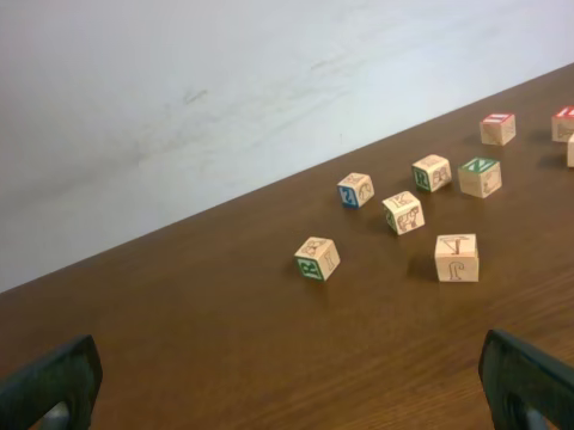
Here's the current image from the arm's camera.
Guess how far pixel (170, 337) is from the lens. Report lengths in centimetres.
40.2 centimetres
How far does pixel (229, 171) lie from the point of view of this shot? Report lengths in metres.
0.620 metres
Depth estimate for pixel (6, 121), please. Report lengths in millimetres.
544 millimetres
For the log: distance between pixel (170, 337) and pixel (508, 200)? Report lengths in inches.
14.8 inches
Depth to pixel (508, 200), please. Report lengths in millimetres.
392 millimetres
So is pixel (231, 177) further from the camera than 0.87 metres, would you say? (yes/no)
No
